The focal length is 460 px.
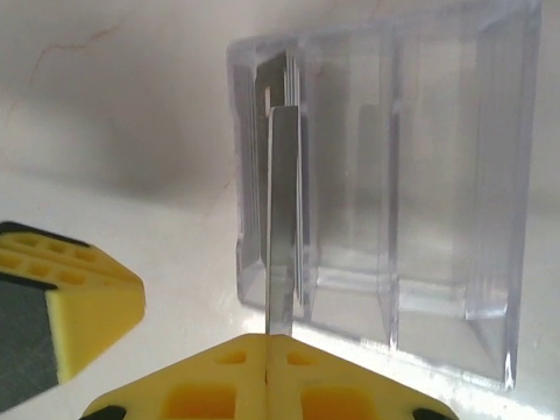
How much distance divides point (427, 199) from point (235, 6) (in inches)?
4.90

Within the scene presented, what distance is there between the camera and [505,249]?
179 mm

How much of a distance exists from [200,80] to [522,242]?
0.162 metres

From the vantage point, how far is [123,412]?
0.204 feet

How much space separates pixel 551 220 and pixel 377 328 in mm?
85

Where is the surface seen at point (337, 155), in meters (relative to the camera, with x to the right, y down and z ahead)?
(0.025, -0.024, 0.202)

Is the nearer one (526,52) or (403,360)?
(526,52)

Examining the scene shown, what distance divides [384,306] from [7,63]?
0.942 ft

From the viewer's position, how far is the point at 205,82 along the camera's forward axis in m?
0.227

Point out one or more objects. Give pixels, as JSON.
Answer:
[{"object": "clear box", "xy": [439, 182]}]

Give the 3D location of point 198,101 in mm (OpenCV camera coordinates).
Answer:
(-42, -56, 232)

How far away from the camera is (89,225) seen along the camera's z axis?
29.0 cm

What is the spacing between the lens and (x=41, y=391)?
159 mm

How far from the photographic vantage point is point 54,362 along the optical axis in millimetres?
158

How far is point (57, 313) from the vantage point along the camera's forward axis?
0.154m

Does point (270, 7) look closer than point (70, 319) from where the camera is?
No

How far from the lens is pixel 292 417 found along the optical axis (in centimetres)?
6.3

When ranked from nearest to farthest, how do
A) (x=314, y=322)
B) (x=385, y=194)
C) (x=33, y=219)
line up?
(x=385, y=194) < (x=314, y=322) < (x=33, y=219)
